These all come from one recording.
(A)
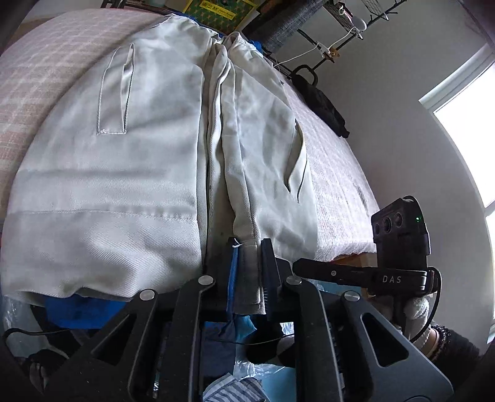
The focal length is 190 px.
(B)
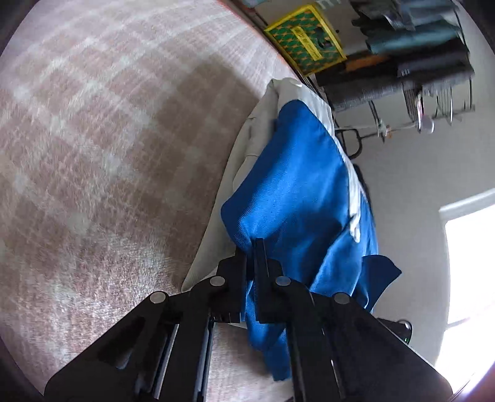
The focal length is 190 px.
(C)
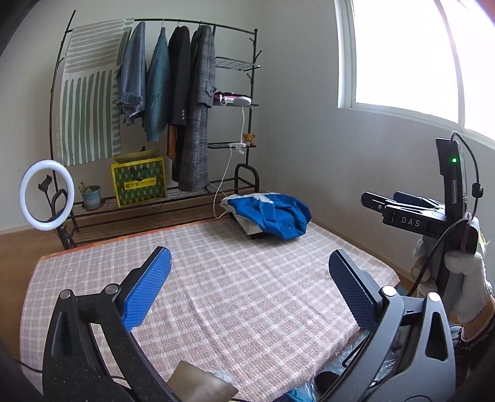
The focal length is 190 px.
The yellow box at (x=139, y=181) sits 0.95 m from the camera.
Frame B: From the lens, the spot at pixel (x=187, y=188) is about 0.13 m away.
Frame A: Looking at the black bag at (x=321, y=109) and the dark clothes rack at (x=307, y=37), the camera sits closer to the black bag.
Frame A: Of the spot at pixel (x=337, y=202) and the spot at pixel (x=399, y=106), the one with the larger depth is the spot at pixel (x=399, y=106).
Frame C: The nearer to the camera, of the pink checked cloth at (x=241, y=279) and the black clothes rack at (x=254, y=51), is the pink checked cloth.
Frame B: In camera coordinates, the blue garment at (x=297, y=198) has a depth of 0.14 m.
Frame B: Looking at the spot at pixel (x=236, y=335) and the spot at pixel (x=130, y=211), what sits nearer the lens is the spot at pixel (x=130, y=211).
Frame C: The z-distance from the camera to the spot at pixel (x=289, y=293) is 0.41 m.
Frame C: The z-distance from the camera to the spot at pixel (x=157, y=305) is 0.34 m.
